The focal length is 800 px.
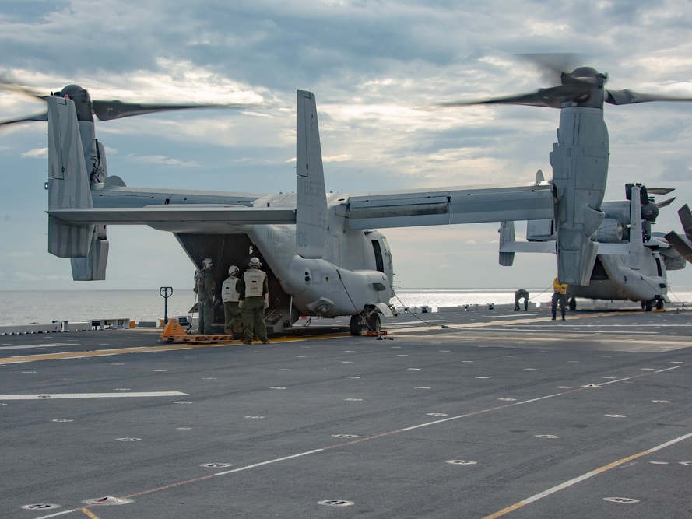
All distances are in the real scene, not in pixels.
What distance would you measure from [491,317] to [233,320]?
743 inches

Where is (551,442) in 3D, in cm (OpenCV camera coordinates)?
(205, 182, 791)

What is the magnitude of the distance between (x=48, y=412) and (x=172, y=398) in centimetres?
175

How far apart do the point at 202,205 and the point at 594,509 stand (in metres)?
16.5

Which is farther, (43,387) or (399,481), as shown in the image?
(43,387)

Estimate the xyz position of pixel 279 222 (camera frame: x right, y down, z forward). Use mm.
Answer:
(-1577, -890, 19042)

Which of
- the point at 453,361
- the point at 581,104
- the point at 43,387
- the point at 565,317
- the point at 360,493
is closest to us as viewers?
the point at 360,493

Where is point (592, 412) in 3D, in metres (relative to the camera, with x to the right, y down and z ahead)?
(3.03, 1.89, 9.76)

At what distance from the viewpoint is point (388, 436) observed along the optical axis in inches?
326

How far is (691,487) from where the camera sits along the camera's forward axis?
613cm

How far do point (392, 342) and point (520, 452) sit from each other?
14.1 metres

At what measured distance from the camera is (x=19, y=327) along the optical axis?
2473cm

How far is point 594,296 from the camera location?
47499 mm

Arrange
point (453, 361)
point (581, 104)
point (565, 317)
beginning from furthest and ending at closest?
point (565, 317), point (581, 104), point (453, 361)

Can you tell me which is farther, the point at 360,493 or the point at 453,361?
the point at 453,361

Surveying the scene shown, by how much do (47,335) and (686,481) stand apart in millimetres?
20748

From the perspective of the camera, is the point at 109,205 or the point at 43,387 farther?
the point at 109,205

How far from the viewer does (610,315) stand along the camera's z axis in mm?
41265

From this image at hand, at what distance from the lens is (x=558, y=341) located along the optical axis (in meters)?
22.3

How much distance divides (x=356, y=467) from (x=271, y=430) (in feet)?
6.38

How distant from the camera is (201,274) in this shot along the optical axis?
2227 cm

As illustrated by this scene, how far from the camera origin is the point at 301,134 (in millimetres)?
19456

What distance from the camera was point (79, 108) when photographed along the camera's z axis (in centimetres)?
2411
